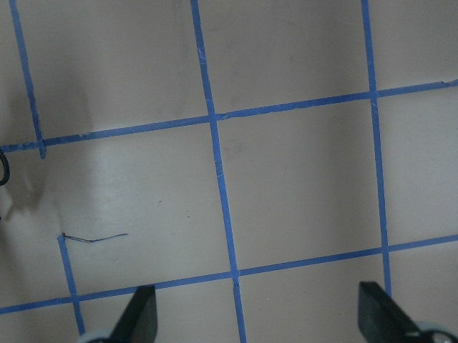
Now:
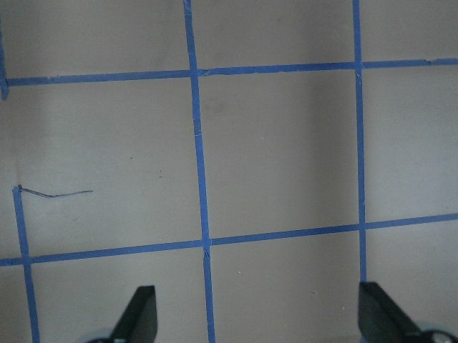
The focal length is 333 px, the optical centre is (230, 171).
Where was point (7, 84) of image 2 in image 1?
[44, 144]
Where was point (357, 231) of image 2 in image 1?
[380, 254]
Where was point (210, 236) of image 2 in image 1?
[238, 268]
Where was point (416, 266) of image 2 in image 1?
[441, 283]
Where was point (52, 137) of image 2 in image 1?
[88, 188]
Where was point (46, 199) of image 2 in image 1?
[88, 243]
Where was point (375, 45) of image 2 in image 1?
[389, 73]
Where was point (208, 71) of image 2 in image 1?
[226, 115]
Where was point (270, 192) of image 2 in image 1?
[293, 223]
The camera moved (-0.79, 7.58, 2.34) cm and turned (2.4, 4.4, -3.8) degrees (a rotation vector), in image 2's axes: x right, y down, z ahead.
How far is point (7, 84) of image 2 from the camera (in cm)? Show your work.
Match in image 1: (44, 144)
Lens distortion: small
Corrected for the turn = (44, 144) rotated by (-2.4, -4.4, 3.8) degrees = (11, 143)
Shift in y = 143 - 84 = 59 px
Pixels from centre = 143 - 171 = -28 px
Depth = (focal length * move down - pixels from centre * move ahead) / shift = (333 * 7.58 - (-28) * 2.34) / 59 = (2524.14 - (-65.52)) / 59 = 2589.66 / 59 = 43.9 cm
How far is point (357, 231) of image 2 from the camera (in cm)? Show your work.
Match in image 1: (380, 254)
Lens distortion: small
Corrected for the turn = (380, 254) rotated by (-2.4, -4.4, 3.8) degrees = (346, 275)
Shift in y = 275 - 231 = 44 px
Pixels from centre = 275 - 171 = 104 px
Depth = (focal length * move down - pixels from centre * move ahead) / shift = (333 * 7.58 - 104 * 2.34) / 44 = (2524.14 - 243.36) / 44 = 2280.78 / 44 = 51.8 cm
